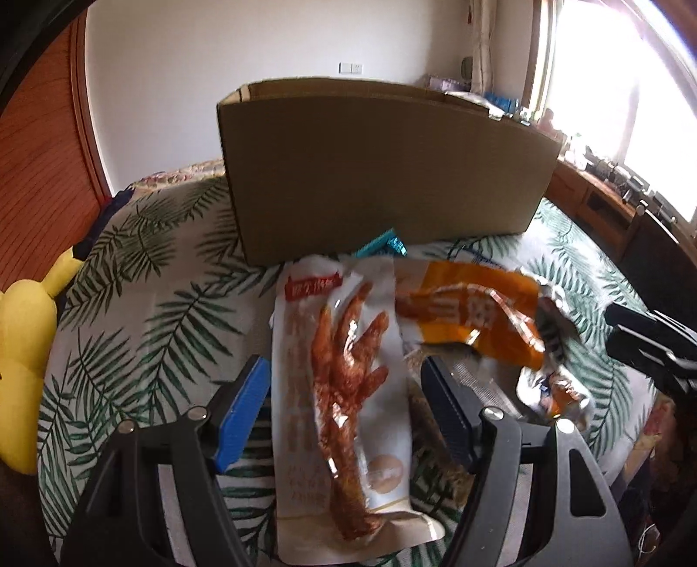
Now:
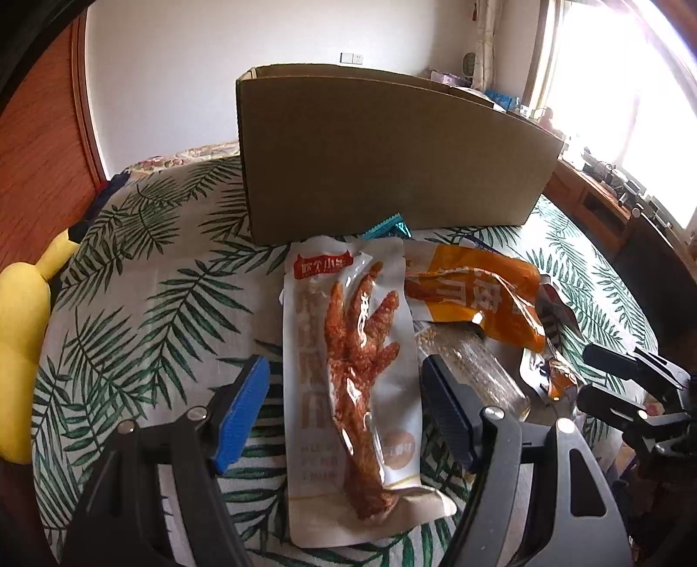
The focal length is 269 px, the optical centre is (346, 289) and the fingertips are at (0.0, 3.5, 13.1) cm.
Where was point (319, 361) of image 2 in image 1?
[307, 384]
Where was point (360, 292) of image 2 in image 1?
[349, 315]
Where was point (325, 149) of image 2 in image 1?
[311, 169]
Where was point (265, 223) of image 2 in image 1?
[254, 245]
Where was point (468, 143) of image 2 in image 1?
[461, 153]
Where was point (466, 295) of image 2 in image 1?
[460, 312]
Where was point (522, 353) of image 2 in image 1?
[519, 371]
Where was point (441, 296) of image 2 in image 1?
[433, 315]
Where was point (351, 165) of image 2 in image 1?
[339, 183]
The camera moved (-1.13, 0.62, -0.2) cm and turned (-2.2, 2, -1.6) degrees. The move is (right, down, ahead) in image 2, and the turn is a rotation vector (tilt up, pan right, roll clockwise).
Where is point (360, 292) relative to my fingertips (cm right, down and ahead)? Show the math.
In image 1: (349, 315)
Lens distortion: small
Without the rotation = (349, 315) rotated by (2.2, -2, 1.6) degrees = (339, 305)
Parallax in x = 339 - 360 = -21 px
Pixels from centre = 339 - 346 = -7 px
Depth = (focal length × move right - pixels from centre × move ahead) / parallax = (269 × (-1.13) - (-7) × (-0.2)) / (-21) = (-303.97 - 1.4) / (-21) = -305.37 / (-21) = 14.5 cm
Right of the camera = (x - centre x) × depth / focal length = (360 - 346) × 14.5 / 269 = 0.8 cm
Down from the camera = (y - centre y) × depth / focal length = (292 - 289) × 14.5 / 269 = 0.2 cm
Offset = (right, down, depth) - fingertips = (0.8, 0.2, 14.5) - (0.0, 3.5, 13.1) = (0.8, -3.3, 1.4) cm
Between the fingers? no
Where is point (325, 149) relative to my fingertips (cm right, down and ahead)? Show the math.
In image 1: (311, 169)
Lens distortion: significant, but it mostly cancels in the depth
Without the rotation = (311, 169) rotated by (2.2, -2, 1.6) degrees = (304, 155)
Parallax in x = 304 - 325 = -21 px
Pixels from centre = 304 - 346 = -42 px
Depth = (focal length × move right - pixels from centre × move ahead) / parallax = (269 × (-1.13) - (-42) × (-0.2)) / (-21) = (-303.97 - 8.4) / (-21) = -312.37 / (-21) = 14.9 cm
Right of the camera ≈ -1.3 cm
Down from the camera ≈ -8.7 cm
Offset = (right, down, depth) - fingertips = (-1.3, -8.7, 14.9) - (0.0, 3.5, 13.1) = (-1.3, -12.2, 1.8) cm
Between the fingers? no
